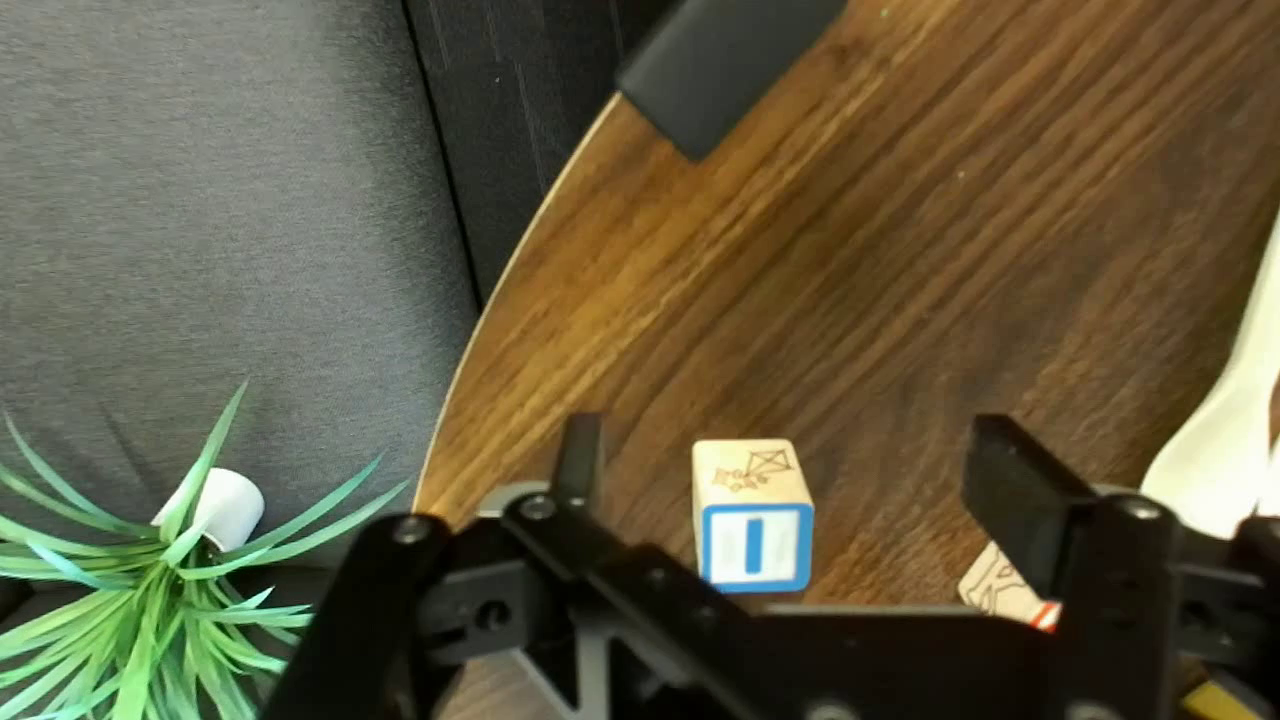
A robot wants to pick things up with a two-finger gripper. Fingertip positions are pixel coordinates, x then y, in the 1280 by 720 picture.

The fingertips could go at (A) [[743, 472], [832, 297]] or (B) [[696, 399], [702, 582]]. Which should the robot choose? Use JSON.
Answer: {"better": "B", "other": "finger_hits_object"}

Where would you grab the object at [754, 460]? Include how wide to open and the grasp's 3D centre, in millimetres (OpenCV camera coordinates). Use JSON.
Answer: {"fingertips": [[655, 496], [828, 491]], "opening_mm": 50, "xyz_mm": [28, 38, 211]}

